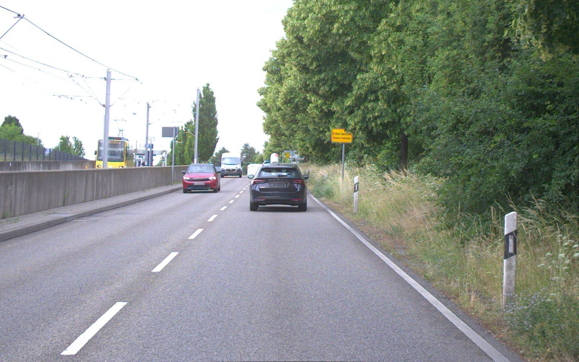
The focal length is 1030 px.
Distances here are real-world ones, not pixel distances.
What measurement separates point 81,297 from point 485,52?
9.03 m

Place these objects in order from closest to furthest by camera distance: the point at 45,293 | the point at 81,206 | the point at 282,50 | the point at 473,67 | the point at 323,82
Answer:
the point at 45,293 < the point at 473,67 < the point at 81,206 < the point at 323,82 < the point at 282,50

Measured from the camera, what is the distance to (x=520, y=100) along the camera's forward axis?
53.2ft

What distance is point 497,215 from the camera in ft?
51.8

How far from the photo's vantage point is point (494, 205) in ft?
57.9

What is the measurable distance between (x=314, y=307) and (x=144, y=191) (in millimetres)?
33803

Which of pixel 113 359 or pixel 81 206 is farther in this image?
pixel 81 206

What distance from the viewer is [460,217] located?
15.9 meters

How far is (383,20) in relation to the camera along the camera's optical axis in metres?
22.6

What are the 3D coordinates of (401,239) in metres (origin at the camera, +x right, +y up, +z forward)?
(2.32, -1.25, 21.00)

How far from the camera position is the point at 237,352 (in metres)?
8.42

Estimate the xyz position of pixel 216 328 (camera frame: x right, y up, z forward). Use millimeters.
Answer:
(-652, -1385, 9540)

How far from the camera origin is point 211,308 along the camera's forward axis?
1080 cm

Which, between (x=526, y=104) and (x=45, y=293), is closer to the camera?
(x=45, y=293)

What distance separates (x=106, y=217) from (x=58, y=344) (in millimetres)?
19329

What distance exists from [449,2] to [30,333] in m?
12.0

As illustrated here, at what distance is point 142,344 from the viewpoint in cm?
869

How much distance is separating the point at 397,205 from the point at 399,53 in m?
6.64

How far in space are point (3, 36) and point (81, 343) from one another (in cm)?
3315

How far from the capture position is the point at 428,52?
771 inches

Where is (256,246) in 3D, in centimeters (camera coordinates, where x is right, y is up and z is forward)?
(-56, -124, 1864)

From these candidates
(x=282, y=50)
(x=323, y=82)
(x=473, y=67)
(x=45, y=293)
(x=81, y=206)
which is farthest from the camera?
(x=282, y=50)

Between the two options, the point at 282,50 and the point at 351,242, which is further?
the point at 282,50
